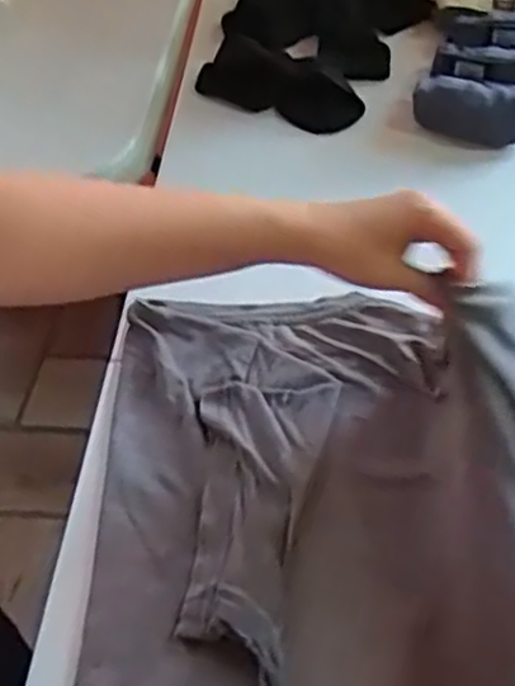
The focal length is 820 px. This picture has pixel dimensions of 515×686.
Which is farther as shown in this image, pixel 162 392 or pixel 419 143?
pixel 419 143

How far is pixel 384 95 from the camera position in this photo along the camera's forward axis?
77.0 centimetres

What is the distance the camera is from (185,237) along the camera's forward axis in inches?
17.73

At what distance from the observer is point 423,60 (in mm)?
789

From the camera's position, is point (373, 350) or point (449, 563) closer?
point (449, 563)

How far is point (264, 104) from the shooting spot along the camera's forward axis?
772mm

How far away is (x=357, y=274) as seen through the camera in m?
0.47

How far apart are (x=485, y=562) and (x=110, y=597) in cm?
22.5

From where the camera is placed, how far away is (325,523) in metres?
0.53

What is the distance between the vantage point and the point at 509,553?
0.50 meters

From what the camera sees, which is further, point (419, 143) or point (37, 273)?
point (419, 143)

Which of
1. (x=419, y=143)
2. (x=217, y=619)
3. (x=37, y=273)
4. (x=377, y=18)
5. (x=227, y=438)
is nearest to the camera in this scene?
(x=37, y=273)

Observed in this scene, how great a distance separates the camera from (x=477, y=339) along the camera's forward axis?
46.1 centimetres

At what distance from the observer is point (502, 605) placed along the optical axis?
1.656 feet

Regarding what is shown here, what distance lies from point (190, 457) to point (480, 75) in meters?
0.42

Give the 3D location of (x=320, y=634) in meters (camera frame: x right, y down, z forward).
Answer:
(0.039, 0.171, 0.511)

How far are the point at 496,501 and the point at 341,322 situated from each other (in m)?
0.17

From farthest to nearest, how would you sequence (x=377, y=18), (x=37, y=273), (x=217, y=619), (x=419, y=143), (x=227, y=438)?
(x=377, y=18), (x=419, y=143), (x=227, y=438), (x=217, y=619), (x=37, y=273)

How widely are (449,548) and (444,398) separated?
0.10 metres

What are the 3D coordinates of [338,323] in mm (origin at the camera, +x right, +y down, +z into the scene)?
(61, -15, 609)

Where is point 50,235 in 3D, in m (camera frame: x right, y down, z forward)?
(-0.109, -0.058, 0.438)

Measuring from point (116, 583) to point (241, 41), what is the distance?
519mm

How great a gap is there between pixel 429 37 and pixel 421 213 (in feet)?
1.44
